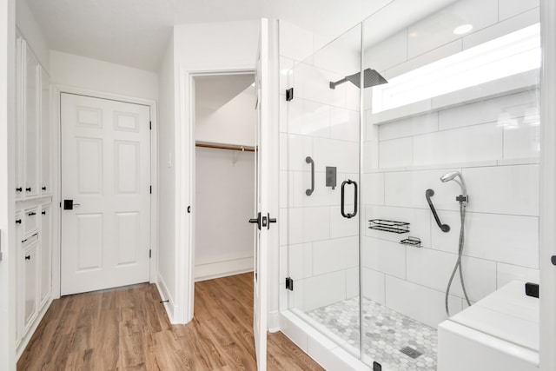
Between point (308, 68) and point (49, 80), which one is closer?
point (308, 68)

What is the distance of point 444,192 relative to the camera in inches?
66.1

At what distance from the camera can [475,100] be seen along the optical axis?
5.06 ft

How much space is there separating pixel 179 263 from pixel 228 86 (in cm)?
178

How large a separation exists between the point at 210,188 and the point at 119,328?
1.75m

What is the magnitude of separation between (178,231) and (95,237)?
1.28 metres

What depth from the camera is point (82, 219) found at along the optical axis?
274 centimetres

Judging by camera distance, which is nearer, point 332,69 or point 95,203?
point 332,69

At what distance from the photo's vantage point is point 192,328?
2.08 metres

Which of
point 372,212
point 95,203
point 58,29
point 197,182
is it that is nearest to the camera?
point 372,212

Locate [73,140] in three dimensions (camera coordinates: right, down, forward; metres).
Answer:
(-2.06, -0.46, 2.70)

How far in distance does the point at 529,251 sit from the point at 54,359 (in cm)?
281

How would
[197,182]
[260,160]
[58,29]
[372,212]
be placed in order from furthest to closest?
[197,182] → [58,29] → [372,212] → [260,160]

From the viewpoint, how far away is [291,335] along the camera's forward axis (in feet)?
6.39

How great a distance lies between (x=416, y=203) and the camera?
5.90 feet

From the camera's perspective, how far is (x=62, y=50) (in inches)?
102

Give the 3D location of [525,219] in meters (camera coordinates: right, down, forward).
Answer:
(1.22, 0.17, 1.32)

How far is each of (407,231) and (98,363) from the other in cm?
217

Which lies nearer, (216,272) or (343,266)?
(343,266)

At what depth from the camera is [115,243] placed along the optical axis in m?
2.90

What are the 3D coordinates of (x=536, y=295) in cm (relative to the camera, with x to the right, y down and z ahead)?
(106, 45, 110)

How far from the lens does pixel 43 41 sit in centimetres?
231

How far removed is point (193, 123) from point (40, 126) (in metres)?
1.21
